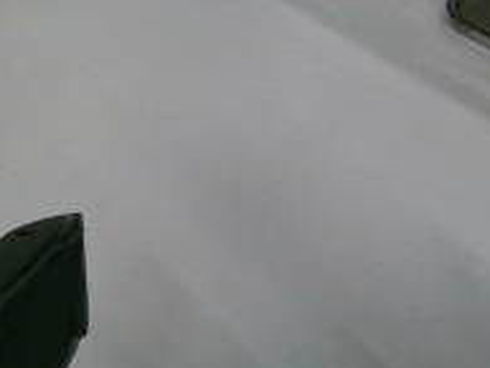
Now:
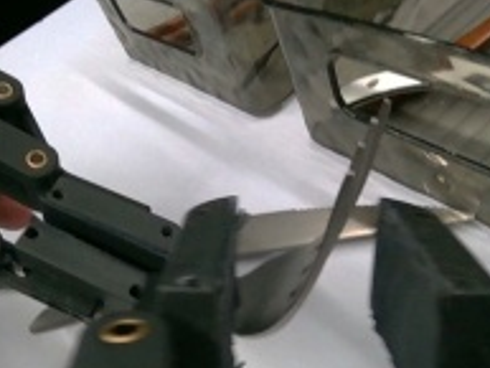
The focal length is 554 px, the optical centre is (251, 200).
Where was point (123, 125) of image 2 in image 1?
out of view
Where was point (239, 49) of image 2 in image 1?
out of view
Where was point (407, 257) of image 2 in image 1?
on the gripper
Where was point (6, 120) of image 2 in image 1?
moved
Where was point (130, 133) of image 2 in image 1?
out of view
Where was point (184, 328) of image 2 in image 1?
on the gripper
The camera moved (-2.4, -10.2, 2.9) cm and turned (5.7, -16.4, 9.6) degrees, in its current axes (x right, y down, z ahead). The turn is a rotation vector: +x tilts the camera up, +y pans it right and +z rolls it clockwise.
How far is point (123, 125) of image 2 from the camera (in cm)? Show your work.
Same point in image 1: out of view, so can't triangulate
Depth ~ 33.3 cm
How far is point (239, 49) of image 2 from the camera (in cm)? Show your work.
Same point in image 1: out of view, so can't triangulate
Depth ~ 26.3 cm
